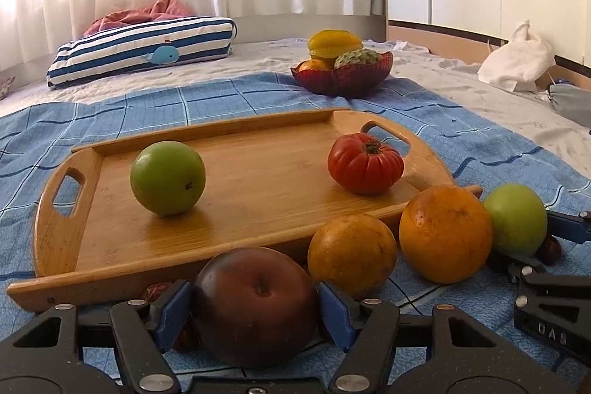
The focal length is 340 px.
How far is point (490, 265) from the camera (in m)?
0.192
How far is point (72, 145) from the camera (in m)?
0.441
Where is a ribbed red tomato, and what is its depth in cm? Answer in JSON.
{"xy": [363, 164], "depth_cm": 26.0}
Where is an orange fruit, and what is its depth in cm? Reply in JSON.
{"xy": [445, 225], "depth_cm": 17.8}
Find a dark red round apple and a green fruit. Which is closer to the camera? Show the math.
Dark red round apple: pixel (254, 302), depth ≈ 12.8 cm
Green fruit: pixel (167, 179), depth ≈ 23.5 cm
Comparison: 12.8 < 23.5
Closer to the camera: dark red round apple
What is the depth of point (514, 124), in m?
0.461
